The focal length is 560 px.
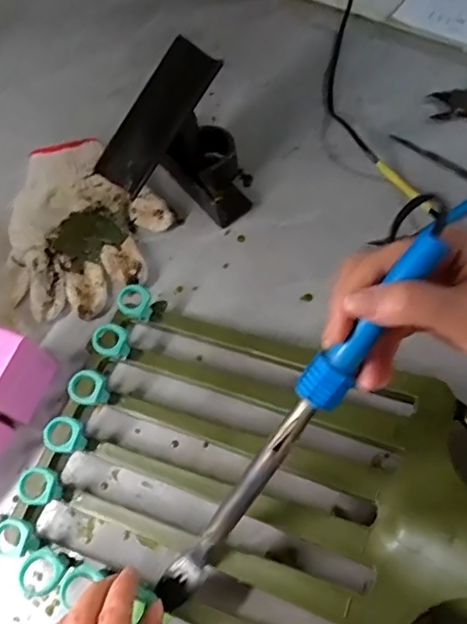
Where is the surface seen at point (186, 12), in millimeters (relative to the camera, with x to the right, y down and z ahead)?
(-58, -370, 691)

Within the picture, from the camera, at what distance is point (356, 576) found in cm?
37.3

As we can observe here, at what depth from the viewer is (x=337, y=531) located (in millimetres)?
358

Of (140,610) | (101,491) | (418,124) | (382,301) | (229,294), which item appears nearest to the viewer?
(382,301)

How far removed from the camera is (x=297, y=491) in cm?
40.4

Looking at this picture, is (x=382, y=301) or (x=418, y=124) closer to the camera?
(x=382, y=301)

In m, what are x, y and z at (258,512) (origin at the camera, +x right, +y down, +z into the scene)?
(0.017, 0.135, 0.375)

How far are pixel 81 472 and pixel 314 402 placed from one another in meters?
0.22

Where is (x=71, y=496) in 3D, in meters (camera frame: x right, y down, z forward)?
(-0.119, 0.135, 0.414)

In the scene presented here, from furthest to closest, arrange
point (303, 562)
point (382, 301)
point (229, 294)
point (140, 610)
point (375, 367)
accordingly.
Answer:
point (229, 294)
point (303, 562)
point (140, 610)
point (375, 367)
point (382, 301)

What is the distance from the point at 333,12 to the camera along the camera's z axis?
66.7 cm

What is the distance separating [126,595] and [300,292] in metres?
0.27

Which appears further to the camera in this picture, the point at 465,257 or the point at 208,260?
the point at 208,260

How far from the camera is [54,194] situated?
0.55 meters

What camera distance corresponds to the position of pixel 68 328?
19.54 inches

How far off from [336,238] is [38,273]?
276 mm

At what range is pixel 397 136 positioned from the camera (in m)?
0.55

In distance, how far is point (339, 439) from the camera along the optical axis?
404mm

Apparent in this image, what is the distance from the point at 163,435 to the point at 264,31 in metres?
0.48

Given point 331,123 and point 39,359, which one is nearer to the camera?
point 39,359

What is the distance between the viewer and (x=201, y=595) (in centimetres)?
37.6

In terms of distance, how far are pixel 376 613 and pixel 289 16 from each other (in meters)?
0.64

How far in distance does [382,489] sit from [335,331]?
0.13 metres
